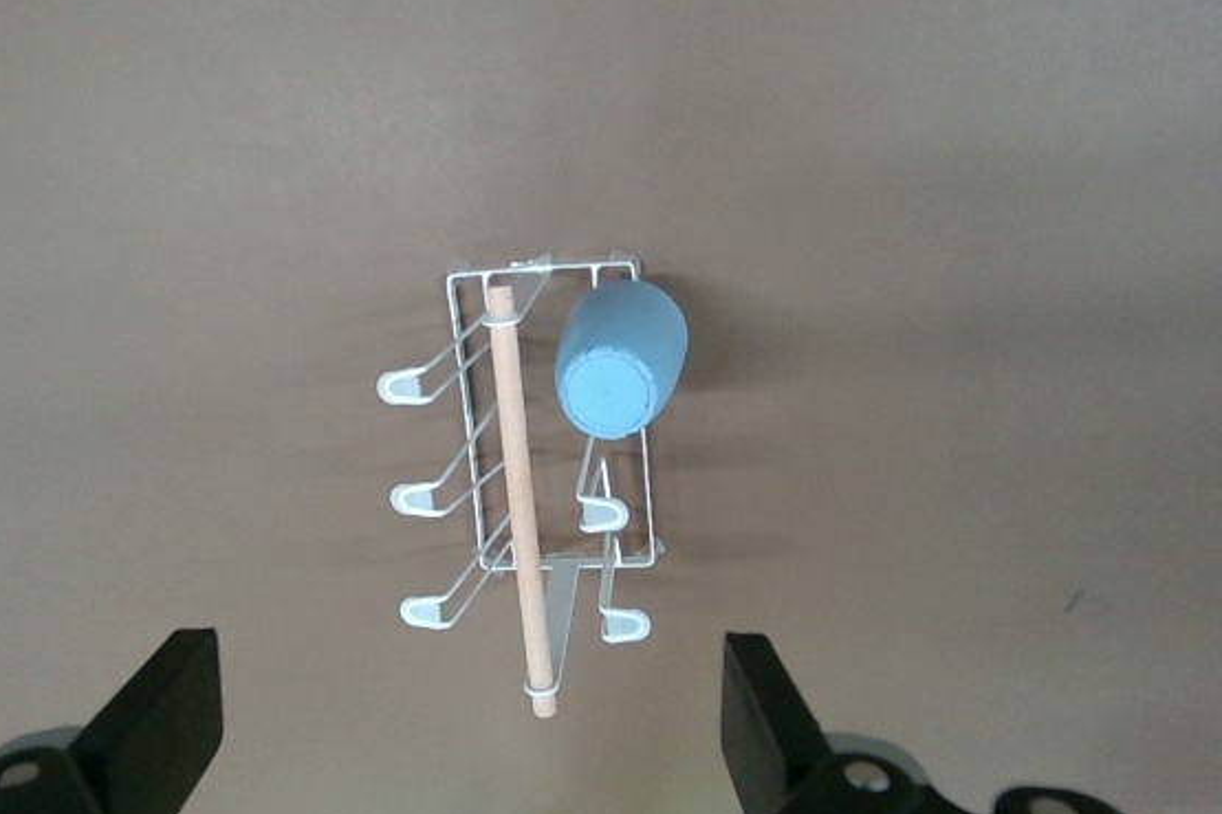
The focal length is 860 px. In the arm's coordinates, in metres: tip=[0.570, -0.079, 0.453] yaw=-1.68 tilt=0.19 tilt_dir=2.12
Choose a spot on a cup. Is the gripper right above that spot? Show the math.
Cup: pixel (619, 359)
Spot straight below the gripper: (588, 367)
Offset right in the picture ≈ 0.017 m
Offset up in the picture ≈ 0.005 m
Picture right, in the arm's axes = (cos(yaw), sin(yaw)) = (cos(-1.68), sin(-1.68)) = (-0.109, -0.994)
Picture up, in the arm's axes = (-sin(yaw), cos(yaw)) = (0.994, -0.109)
Move = offset right × picture right + offset up × picture up = 0.017 × (-0.109, -0.994) + 0.005 × (0.994, -0.109) = (0.003, -0.017) m
Target = tip + move = (0.570, -0.079) + (0.003, -0.017) = (0.573, -0.096) m
Distance to move = √(0.003² + (-0.017)²) = 0.017 m
Lined up (within 0.02 m)? 0.017 < 0.02, so yes
